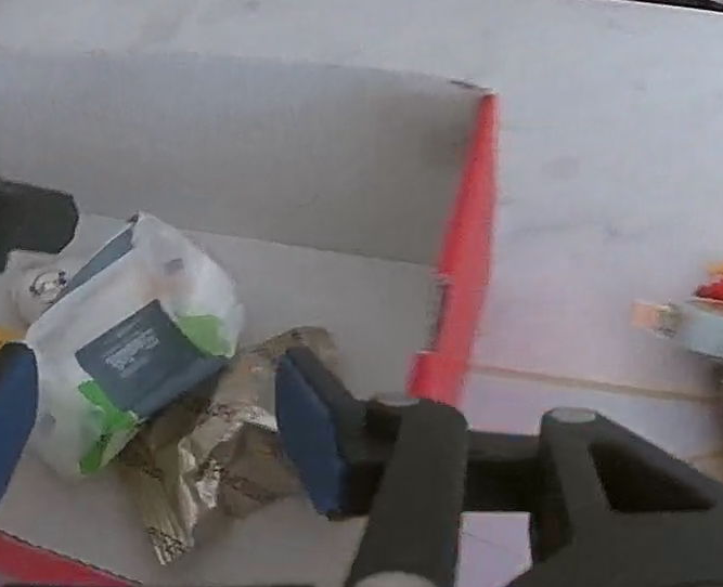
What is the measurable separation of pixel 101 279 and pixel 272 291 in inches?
3.84

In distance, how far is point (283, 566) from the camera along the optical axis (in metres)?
0.304

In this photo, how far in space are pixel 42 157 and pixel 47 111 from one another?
0.121ft

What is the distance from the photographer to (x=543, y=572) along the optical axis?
6.6 cm

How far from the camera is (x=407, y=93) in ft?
1.036

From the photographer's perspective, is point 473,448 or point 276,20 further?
point 276,20

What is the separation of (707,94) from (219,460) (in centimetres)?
36.1

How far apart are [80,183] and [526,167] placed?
245 mm

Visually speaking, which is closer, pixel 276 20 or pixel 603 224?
pixel 603 224

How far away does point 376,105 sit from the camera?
0.326 m

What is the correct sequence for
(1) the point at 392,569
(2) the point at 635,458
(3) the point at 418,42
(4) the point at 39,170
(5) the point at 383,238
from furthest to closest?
(3) the point at 418,42 > (4) the point at 39,170 > (5) the point at 383,238 > (2) the point at 635,458 > (1) the point at 392,569

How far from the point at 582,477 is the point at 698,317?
0.879ft

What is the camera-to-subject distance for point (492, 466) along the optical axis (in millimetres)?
96

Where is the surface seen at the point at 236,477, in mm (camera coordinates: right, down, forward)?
(-46, 71, 305)

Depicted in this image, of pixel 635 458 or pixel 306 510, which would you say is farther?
pixel 306 510

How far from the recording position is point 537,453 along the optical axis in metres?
0.095

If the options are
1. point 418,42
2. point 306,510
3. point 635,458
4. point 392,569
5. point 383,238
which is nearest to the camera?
point 392,569

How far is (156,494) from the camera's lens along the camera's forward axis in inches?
12.04

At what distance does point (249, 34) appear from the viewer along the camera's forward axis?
0.541 meters

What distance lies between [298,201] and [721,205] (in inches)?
9.01

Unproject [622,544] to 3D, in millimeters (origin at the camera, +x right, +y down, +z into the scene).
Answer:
(25, 23, 70)

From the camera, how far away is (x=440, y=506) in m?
0.078

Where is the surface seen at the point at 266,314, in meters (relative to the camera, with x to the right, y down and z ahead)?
(-0.045, 0.010, 0.384)
